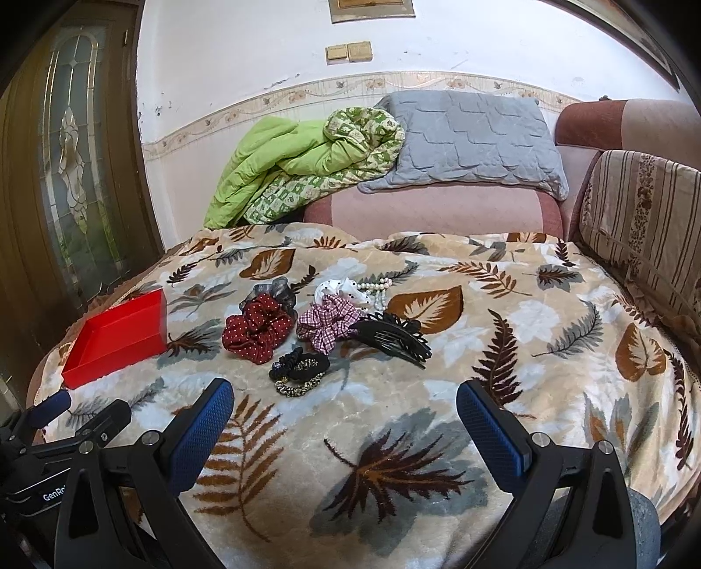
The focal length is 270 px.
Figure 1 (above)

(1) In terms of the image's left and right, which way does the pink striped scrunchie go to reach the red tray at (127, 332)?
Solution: Left
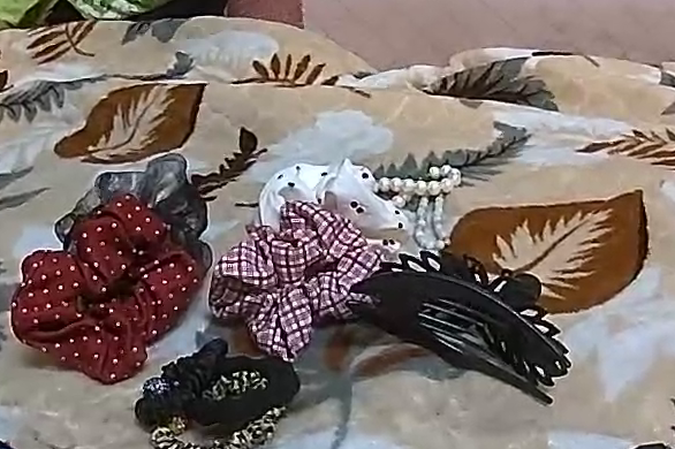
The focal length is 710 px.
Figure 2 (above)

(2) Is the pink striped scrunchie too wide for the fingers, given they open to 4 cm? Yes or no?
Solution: Yes
